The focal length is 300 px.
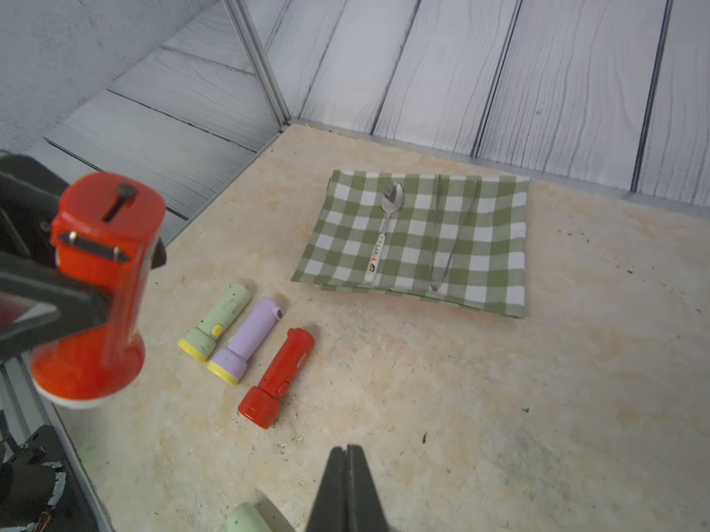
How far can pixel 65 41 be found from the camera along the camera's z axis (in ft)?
1.493

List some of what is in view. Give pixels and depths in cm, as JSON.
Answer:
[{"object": "spoon", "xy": [389, 207], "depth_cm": 48.3}]

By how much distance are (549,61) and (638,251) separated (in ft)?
0.813

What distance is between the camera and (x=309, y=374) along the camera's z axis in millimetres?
385

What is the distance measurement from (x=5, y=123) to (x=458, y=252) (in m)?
0.675

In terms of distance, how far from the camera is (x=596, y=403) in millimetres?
300

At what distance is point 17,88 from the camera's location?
43.1 centimetres

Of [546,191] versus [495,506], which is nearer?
[495,506]

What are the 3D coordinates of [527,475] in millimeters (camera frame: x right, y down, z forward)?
(166, 188, 280)

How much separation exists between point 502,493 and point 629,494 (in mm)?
104

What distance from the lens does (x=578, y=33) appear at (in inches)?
14.47

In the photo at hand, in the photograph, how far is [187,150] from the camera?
0.631 metres

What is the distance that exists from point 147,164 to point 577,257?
2.414ft

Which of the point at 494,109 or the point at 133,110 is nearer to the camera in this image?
the point at 494,109

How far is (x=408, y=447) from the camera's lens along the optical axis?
31.5 cm

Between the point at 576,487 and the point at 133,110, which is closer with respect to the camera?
the point at 576,487

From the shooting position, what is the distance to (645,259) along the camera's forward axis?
0.368 metres

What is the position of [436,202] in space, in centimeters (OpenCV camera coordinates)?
(12.5, -9.0, 47.0)
